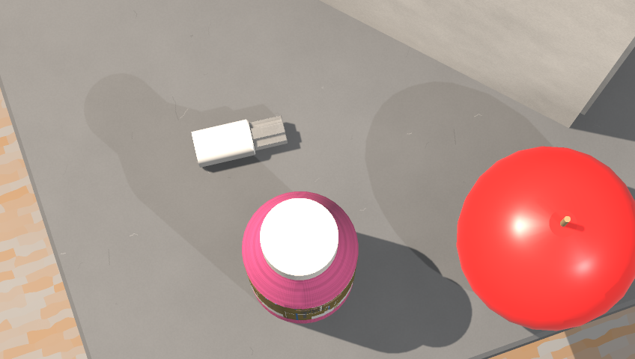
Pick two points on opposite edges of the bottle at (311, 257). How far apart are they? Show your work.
Physical size: about 4.6 cm
Edges: (242, 257), (357, 257)
Apparent size = 357 - 242 = 115 px
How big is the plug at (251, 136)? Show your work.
Physical size: about 4.0 cm
Edges: (196, 149), (284, 129)
Apparent size = sqrt((284 - 196)^2 + (149 - 129)^2) = 90 px
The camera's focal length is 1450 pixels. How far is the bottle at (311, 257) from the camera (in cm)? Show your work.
Depth = focal length * physical size / apparent size = 1450 * 4.6 / 115 = 58.0 cm
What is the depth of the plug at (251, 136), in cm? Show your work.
Depth = focal length * physical size / apparent size = 1450 * 4.0 / 90 = 64.4 cm
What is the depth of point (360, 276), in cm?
64.4
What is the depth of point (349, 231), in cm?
57.7
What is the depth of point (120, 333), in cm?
63.9
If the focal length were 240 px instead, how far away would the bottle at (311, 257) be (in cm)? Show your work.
Depth = focal length * physical size / apparent size = 240 * 4.6 / 115 = 9.6 cm
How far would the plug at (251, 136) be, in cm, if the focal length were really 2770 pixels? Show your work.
Depth = focal length * physical size / apparent size = 2770 * 4.0 / 90 = 123.1 cm
